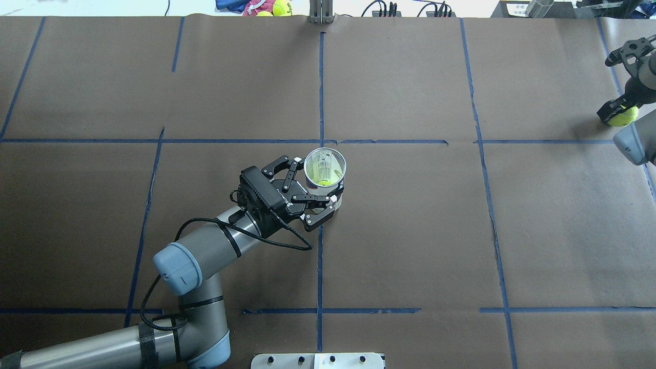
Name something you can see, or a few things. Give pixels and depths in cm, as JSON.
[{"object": "tennis balls beside cloth", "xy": [280, 7], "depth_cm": 111.3}, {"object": "blue cloth", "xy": [234, 6], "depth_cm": 117.7}, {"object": "aluminium frame post", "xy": [321, 11], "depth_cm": 99.2}, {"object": "small metal cylinder", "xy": [537, 8], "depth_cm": 107.2}, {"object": "pink cloth", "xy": [254, 7], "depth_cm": 115.8}]
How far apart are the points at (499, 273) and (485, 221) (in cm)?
12.0
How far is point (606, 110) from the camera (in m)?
0.842
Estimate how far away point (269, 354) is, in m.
0.718
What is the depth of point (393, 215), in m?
0.828
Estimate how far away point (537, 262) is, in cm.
79.5
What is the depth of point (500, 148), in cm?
89.5
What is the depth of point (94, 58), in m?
0.979
